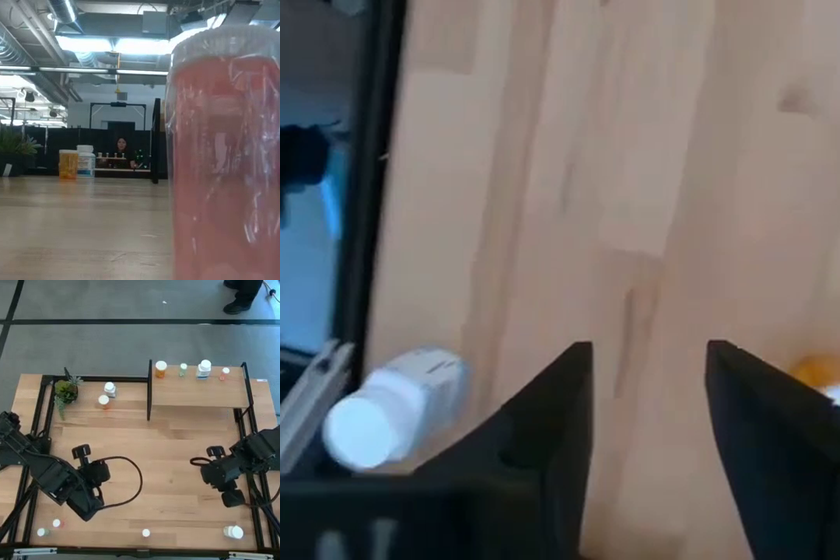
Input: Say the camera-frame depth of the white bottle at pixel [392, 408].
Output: about 27.8 centimetres
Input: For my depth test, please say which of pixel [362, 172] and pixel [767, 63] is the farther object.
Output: pixel [362, 172]
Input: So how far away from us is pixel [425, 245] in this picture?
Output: about 34.5 centimetres
